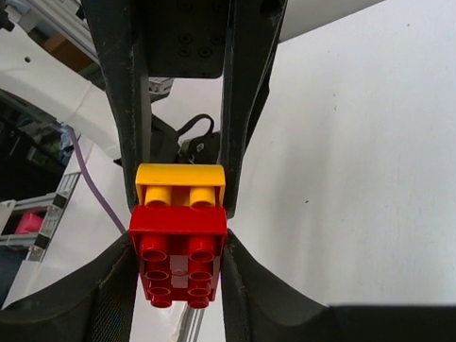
the yellow lego at pixel (163, 184) tip-to-tip length ... 1.2 in
the yellow lego at pixel (163, 184) breadth ... 0.6 in
depth at the yellow lego at pixel (163, 184) ... 5.0 in
true distance the red lego at pixel (178, 241) to the yellow lego at pixel (163, 184) ... 0.8 in
